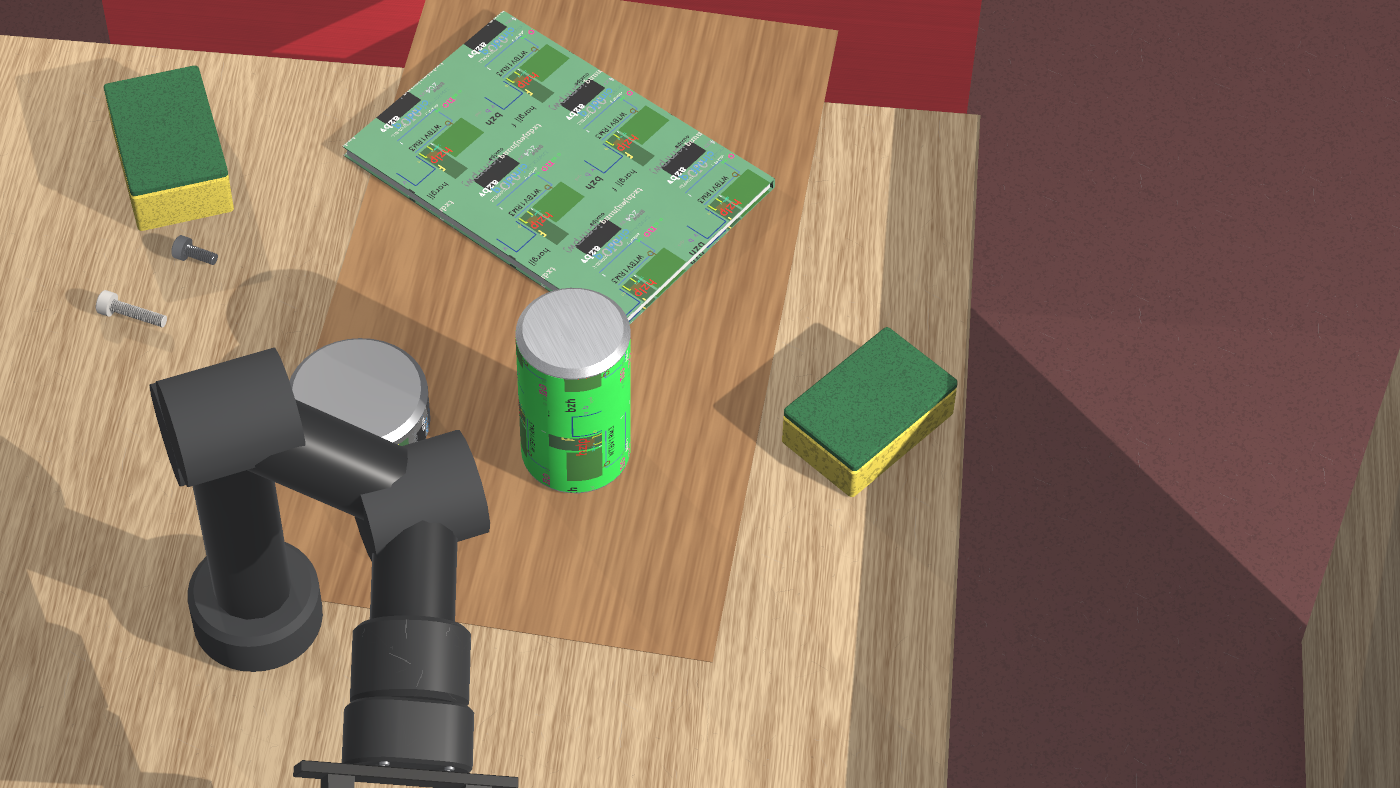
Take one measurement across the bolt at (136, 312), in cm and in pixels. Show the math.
Real span ≈ 4.5 cm
Opposite edges: (97, 299), (165, 322)
Span in the image = √((165 - 97)² + (322 - 299)²) = 72 px
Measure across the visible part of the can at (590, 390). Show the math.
Real span ≈ 6.5 cm
Opposite edges: (518, 390), (630, 390)
Span in the image = 630 - 518 = 112 px
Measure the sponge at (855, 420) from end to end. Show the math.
Real span ≈ 9.9 cm
Opposite edges: (807, 462), (930, 359)
Span in the image = √((930 - 807)² + (462 - 359)²) = 160 px
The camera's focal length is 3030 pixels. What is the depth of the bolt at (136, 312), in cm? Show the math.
Distance from the camera = focal length × real span / span in the image = 3030 × 4.5 / 72 = 189.4 cm
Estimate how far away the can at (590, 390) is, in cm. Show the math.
Distance from the camera = focal length × real span / span in the image = 3030 × 6.5 / 112 = 175.8 cm
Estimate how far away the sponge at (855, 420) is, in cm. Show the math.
Distance from the camera = focal length × real span / span in the image = 3030 × 9.9 / 160 = 187.5 cm
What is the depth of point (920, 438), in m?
1.837
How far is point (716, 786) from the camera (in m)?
1.697
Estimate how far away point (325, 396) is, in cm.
181.0
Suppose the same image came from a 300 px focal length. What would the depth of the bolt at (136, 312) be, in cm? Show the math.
Distance from the camera = focal length × real span / span in the image = 300 × 4.5 / 72 = 18.8 cm
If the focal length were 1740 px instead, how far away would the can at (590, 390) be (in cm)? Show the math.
Distance from the camera = focal length × real span / span in the image = 1740 × 6.5 / 112 = 101.0 cm
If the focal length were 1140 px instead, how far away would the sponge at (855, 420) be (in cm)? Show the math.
Distance from the camera = focal length × real span / span in the image = 1140 × 9.9 / 160 = 70.5 cm
